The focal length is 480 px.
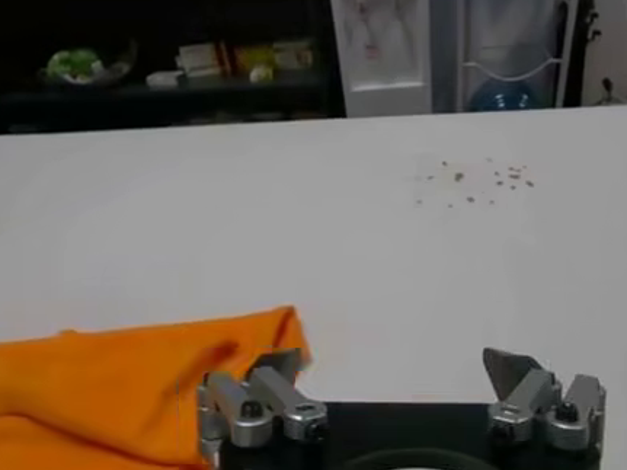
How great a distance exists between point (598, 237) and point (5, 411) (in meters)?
0.464

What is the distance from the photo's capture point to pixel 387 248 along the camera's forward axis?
41.7 cm

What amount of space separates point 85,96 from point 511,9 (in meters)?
1.611

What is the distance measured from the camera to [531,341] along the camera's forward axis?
31.1 centimetres

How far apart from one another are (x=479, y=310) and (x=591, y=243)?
122mm

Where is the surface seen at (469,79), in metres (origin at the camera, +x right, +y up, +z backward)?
(0.567, 0.565, -1.706)

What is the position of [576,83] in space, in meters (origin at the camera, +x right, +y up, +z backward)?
(0.952, 0.548, -1.648)

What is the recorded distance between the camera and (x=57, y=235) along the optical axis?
0.528 meters

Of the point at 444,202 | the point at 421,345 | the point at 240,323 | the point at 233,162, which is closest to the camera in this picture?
the point at 421,345

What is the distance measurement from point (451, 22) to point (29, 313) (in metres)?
1.679

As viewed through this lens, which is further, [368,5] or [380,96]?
[380,96]

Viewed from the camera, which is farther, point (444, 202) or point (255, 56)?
point (255, 56)

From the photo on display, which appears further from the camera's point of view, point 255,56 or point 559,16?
point 255,56

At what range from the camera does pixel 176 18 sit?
1949 mm

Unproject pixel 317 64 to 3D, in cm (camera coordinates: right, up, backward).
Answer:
(2.2, 63.2, -181.7)

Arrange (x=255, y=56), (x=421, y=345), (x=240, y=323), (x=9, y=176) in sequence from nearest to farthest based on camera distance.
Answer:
(x=421, y=345) → (x=240, y=323) → (x=9, y=176) → (x=255, y=56)

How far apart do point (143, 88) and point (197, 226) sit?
5.311ft

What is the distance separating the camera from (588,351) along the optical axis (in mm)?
296

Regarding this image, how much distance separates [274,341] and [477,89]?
5.225 ft

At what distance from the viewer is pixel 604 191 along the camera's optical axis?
423 millimetres

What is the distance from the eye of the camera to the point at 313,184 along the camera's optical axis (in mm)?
521

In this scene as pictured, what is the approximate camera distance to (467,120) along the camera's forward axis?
0.579m

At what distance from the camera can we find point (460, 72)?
5.640ft
